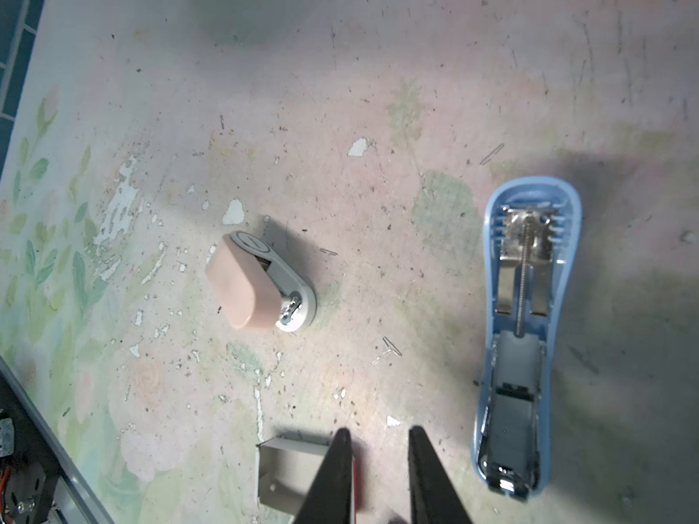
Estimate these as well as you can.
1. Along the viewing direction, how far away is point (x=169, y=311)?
Approximately 239 mm
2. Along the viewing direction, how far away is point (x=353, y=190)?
Approximately 168 mm
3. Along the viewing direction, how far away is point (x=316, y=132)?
Approximately 186 mm
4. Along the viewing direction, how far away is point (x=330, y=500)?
Approximately 65 mm
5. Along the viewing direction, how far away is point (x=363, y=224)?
Approximately 162 mm
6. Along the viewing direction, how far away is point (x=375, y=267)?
Approximately 155 mm
